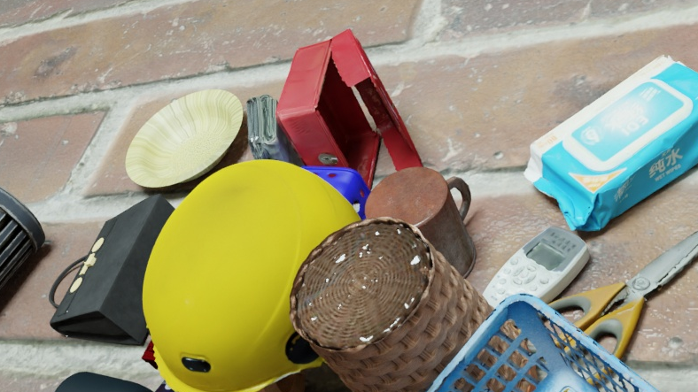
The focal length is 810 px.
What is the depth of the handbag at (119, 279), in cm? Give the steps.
Endpoints: (153, 195), (123, 344)
Actual span ~ 19.6 cm
Apparent span = sqrt((153 - 123)**2 + (344 - 195)**2) = 152 px
Distance from the camera = focal length * actual span / apparent span = 810 * 19.6 / 152 = 104.4 cm
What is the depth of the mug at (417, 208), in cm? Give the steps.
Endpoints: (371, 189), (476, 253)
Actual span ~ 12.7 cm
Apparent span = sqrt((476 - 371)**2 + (253 - 189)**2) = 123 px
Distance from the camera = focal length * actual span / apparent span = 810 * 12.7 / 123 = 83.6 cm
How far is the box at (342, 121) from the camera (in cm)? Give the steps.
Endpoints: (298, 49), (371, 183)
Actual span ~ 17.9 cm
Apparent span = sqrt((371 - 298)**2 + (183 - 49)**2) = 153 px
Distance from the camera = focal length * actual span / apparent span = 810 * 17.9 / 153 = 94.8 cm
